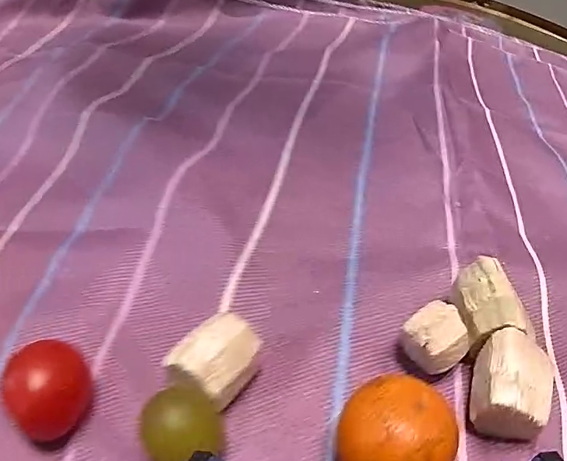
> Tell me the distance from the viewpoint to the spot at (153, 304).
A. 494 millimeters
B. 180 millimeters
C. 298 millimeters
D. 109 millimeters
B
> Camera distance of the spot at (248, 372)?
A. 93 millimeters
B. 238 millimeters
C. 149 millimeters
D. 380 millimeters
C
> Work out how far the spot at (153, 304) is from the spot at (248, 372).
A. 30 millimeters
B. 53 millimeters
B
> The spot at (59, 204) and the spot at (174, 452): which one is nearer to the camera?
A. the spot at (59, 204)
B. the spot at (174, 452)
B
